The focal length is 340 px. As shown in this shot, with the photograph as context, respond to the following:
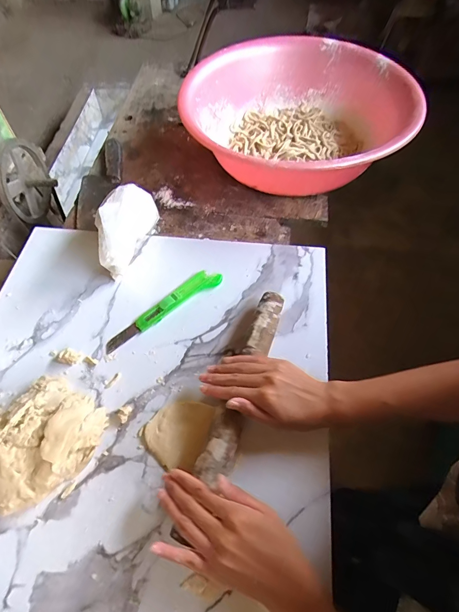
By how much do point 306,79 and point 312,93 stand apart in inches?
1.17

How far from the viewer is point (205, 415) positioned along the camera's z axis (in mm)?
423

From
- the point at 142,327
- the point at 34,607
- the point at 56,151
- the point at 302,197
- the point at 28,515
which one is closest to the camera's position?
the point at 34,607

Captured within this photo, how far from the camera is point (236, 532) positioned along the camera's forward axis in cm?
30.9

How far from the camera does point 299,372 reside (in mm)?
400

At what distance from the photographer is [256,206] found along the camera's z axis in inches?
24.59

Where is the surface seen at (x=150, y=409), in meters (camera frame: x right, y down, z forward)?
(-0.100, 0.131, 0.434)

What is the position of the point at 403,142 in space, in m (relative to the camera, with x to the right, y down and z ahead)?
(0.260, -0.244, 0.515)

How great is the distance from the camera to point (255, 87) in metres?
0.733

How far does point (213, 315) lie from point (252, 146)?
0.390 m

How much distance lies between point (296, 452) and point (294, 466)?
15mm

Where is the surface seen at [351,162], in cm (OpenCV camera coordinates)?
(17.8, -20.9, 50.2)

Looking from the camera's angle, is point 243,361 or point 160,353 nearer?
point 243,361

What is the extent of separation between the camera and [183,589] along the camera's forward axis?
13.44 inches

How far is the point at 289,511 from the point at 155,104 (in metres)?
0.848

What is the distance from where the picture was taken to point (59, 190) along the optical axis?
1818 mm

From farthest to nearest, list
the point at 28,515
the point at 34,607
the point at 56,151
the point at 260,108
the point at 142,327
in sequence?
the point at 56,151 > the point at 260,108 > the point at 142,327 > the point at 28,515 > the point at 34,607

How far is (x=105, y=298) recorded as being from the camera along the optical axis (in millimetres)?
521

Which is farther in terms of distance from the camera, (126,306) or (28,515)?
(126,306)

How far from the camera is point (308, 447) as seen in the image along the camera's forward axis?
0.402 metres

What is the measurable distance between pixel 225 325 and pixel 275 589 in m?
0.295

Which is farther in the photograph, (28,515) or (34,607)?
(28,515)

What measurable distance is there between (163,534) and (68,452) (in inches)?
5.27
